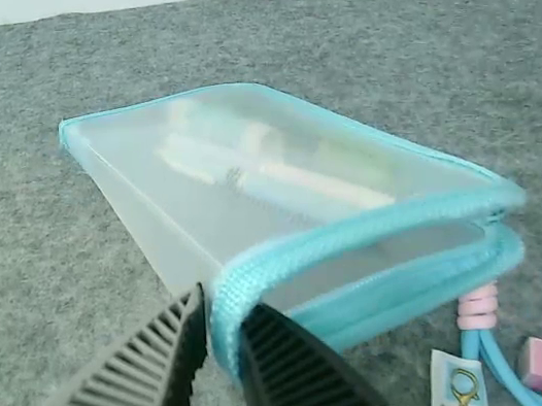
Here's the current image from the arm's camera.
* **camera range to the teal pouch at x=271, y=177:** 8.3 inches
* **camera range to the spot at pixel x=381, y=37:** 12.1 inches
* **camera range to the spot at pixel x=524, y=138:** 9.4 inches
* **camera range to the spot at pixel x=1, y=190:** 9.9 inches
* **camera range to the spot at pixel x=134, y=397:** 3.2 inches
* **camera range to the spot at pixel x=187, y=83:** 12.1 inches
